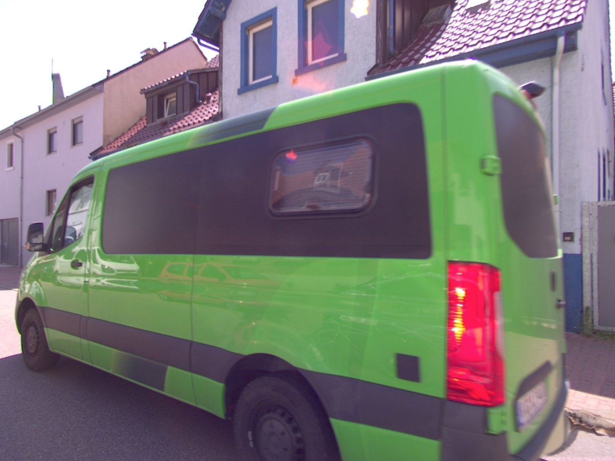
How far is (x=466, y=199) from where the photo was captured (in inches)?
73.4

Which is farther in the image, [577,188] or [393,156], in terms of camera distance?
[393,156]

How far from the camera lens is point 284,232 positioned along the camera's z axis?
7.84ft

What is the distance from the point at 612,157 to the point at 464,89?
0.60 m

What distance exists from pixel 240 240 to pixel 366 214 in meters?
1.00

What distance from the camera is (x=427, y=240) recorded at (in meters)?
1.89

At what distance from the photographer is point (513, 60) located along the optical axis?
1815mm

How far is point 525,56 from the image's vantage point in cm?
181

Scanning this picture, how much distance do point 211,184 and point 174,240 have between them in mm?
572

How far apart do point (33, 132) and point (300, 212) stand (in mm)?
21616

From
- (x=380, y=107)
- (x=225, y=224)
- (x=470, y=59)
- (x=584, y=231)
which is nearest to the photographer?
(x=584, y=231)

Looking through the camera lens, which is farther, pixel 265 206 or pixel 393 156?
pixel 265 206

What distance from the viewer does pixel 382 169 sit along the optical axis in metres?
2.16

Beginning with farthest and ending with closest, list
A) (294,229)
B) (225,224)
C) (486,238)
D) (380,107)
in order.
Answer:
(225,224), (294,229), (380,107), (486,238)

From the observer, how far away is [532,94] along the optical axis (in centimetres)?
177

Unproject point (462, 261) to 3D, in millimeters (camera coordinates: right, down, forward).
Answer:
(630, 122, 1806)

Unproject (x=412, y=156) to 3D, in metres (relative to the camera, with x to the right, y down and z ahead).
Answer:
(0.49, -0.35, 2.08)

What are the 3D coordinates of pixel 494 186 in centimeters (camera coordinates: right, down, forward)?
(75, -17, 178)

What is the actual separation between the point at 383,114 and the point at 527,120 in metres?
0.63

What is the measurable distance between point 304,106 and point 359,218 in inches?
29.5

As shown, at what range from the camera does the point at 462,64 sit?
195 cm

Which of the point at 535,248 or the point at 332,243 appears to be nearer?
the point at 535,248

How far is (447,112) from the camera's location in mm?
1950
